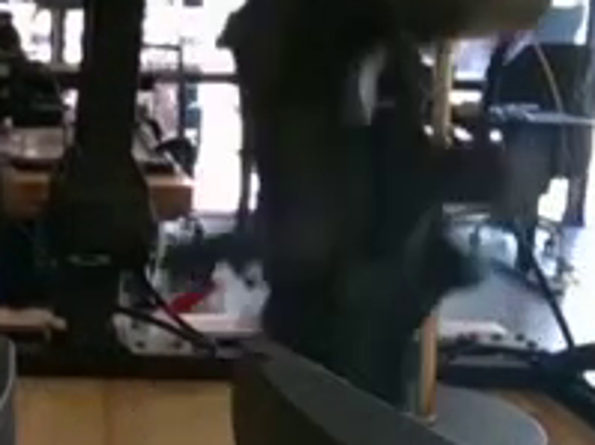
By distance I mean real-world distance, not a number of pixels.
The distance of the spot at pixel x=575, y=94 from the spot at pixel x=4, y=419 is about 534.1 cm.
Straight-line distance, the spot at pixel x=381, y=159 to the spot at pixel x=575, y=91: 498.2 cm.
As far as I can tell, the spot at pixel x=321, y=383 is 9.5 cm from the camera.
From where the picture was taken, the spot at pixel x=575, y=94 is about 521.6 cm away.
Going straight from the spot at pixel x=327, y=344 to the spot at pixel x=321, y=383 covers 33.6 cm.
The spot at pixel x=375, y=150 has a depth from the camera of 43.9 cm.
